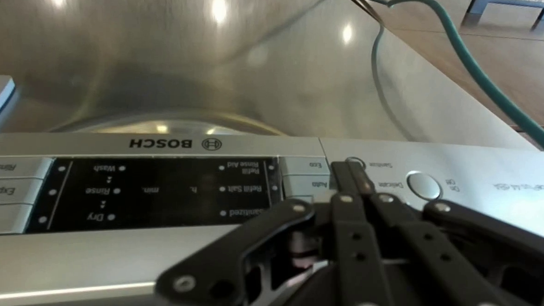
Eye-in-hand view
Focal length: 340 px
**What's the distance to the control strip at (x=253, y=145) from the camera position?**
208 millimetres

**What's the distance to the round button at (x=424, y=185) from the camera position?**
207 millimetres

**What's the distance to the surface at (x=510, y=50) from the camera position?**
535 millimetres

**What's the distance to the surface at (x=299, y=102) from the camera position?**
303 millimetres

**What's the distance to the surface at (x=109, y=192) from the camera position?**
171 millimetres

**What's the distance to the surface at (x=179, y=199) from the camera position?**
174 millimetres

